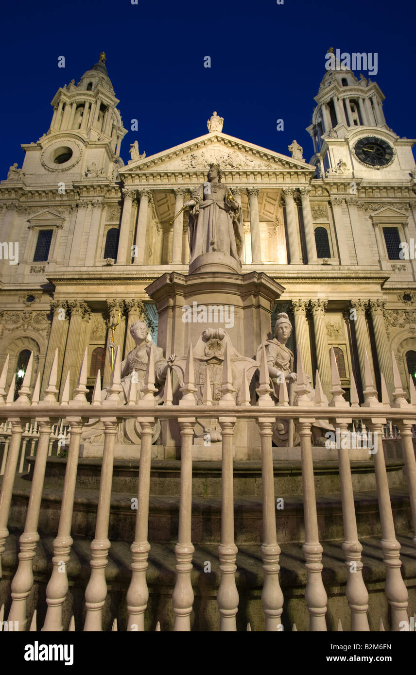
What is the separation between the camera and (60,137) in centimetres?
3353

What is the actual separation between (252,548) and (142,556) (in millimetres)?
1125

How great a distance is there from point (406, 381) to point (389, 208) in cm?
1415

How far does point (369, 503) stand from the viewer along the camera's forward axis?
9.77ft

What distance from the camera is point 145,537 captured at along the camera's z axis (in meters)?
1.89

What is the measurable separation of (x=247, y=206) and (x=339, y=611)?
1180 inches

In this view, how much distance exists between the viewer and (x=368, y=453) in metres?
4.65

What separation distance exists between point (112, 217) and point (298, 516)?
29.4m

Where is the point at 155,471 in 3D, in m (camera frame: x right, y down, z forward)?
(-0.53, 1.36, 3.49)

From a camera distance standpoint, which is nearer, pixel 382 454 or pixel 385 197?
pixel 382 454

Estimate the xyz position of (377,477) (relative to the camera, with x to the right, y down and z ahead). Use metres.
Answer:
(1.00, 0.82, 2.03)

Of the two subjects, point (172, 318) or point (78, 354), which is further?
point (78, 354)

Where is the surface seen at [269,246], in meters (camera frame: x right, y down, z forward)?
(5.59, -8.18, 31.08)

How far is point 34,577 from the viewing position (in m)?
2.29

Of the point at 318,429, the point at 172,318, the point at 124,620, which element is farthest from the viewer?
the point at 172,318

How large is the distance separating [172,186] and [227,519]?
28.9m

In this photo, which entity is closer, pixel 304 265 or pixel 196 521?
pixel 196 521

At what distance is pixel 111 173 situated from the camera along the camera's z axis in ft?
112

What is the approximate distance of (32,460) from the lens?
15.9 feet

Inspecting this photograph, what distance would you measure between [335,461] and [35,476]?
3.08 meters

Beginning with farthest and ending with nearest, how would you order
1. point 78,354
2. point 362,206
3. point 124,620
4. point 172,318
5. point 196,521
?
point 362,206
point 78,354
point 172,318
point 196,521
point 124,620

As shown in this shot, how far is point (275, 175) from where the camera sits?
90.5 ft

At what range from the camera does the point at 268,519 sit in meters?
1.94
